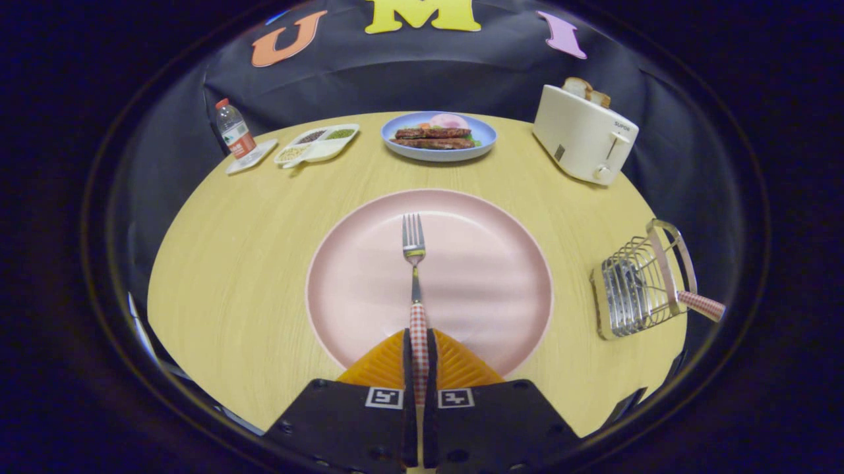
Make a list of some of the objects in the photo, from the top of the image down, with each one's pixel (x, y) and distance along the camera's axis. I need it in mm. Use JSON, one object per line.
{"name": "blue oval plate", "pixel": [482, 131], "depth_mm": 350}
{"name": "grilled meat", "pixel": [429, 143], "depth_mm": 281}
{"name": "white divided dish", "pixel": [322, 148], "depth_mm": 306}
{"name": "pink plate", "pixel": [486, 282], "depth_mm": 172}

